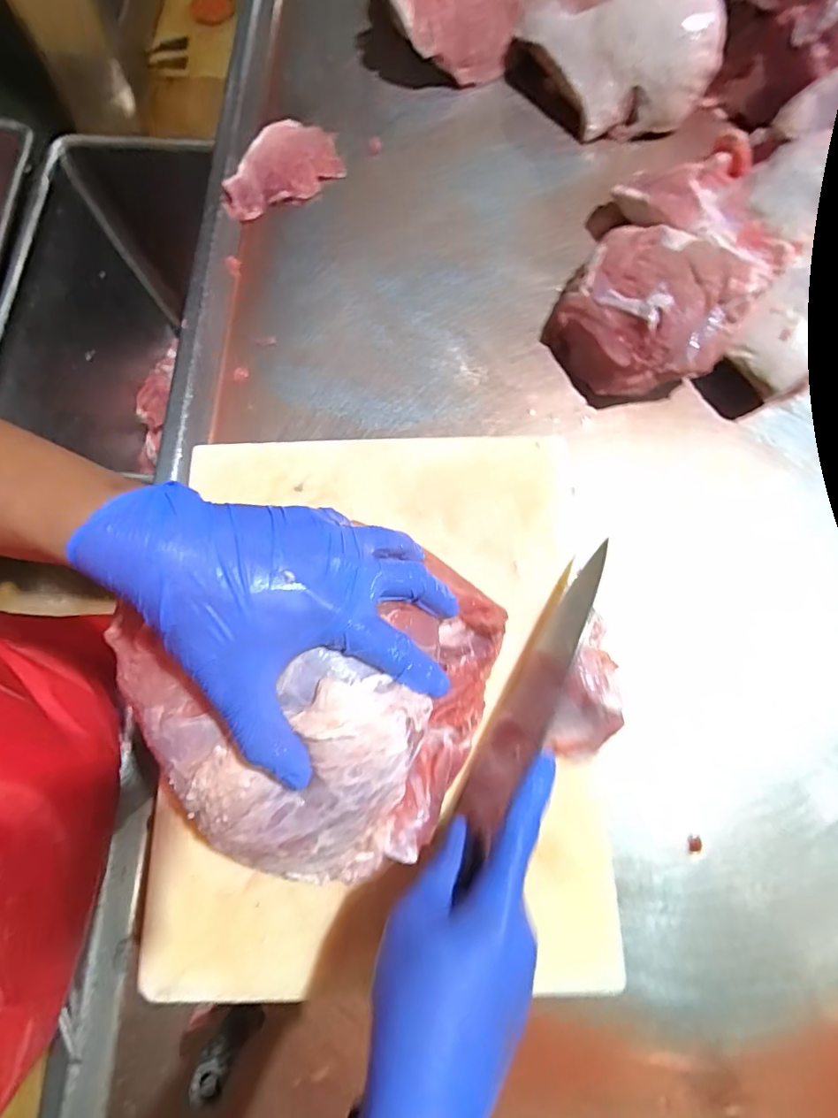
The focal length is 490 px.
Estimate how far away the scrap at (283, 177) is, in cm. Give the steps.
Edges: (222, 187), (336, 145)
Real span ~ 15.3 cm
Apparent span = sqrt((336 - 222)**2 + (187 - 145)**2) = 121 px
Depth = focal length * real span / apparent span = 490 * 15.3 / 121 = 62.0 cm
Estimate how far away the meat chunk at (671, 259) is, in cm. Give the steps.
Edges: (739, 154), (571, 382)
Real span ~ 31.3 cm
Apparent span = sqrt((739 - 571)**2 + (382 - 154)**2) = 283 px
Depth = focal length * real span / apparent span = 490 * 31.3 / 283 = 54.2 cm
